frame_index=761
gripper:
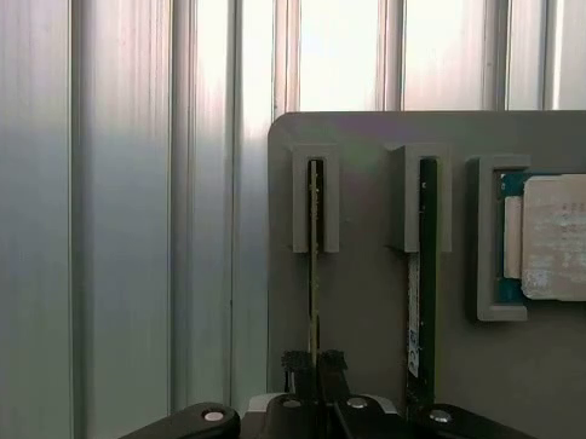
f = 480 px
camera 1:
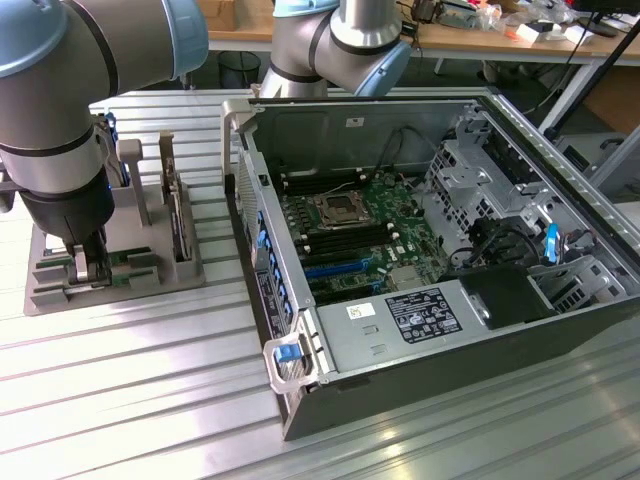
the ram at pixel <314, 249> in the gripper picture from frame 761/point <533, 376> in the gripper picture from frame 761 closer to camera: ram at pixel <314, 249> in the gripper picture from frame 761
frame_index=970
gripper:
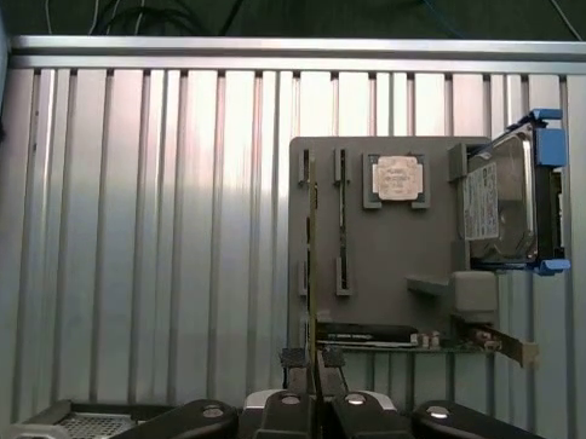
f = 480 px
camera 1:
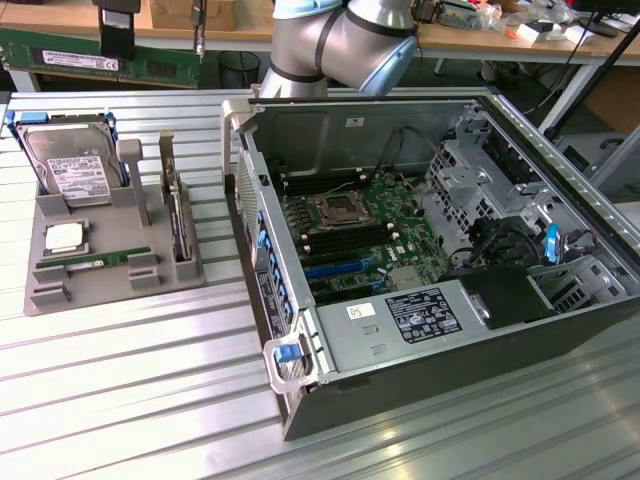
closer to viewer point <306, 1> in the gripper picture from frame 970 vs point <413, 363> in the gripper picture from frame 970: point <413, 363> in the gripper picture from frame 970
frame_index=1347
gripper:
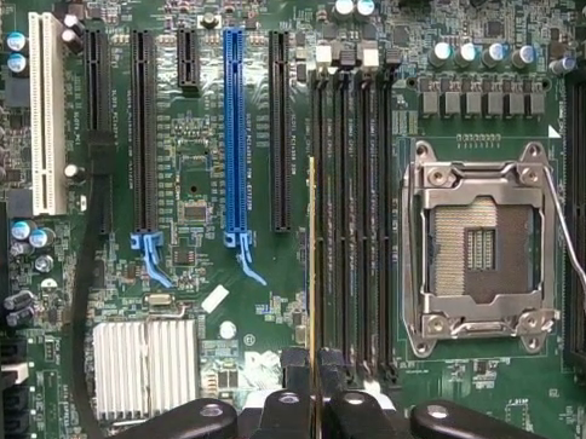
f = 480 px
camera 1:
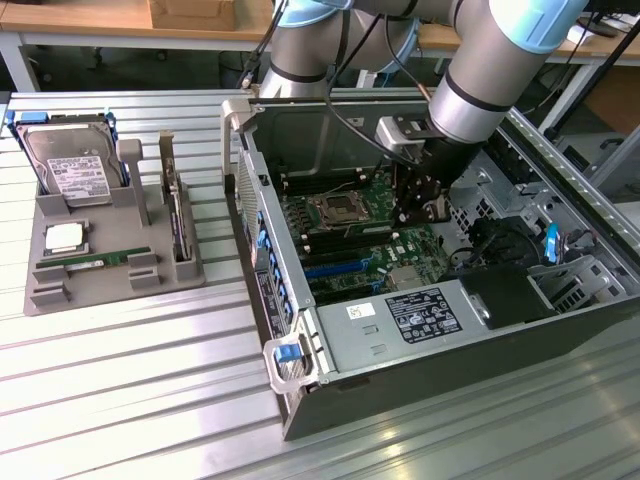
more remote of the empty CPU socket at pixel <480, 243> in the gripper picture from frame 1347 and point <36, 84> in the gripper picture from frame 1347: empty CPU socket at pixel <480, 243> in the gripper picture from frame 1347
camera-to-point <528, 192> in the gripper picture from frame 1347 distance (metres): 0.227
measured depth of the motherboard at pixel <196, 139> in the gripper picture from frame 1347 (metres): 0.217
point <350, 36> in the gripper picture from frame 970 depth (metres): 1.385
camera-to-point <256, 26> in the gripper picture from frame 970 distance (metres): 1.379
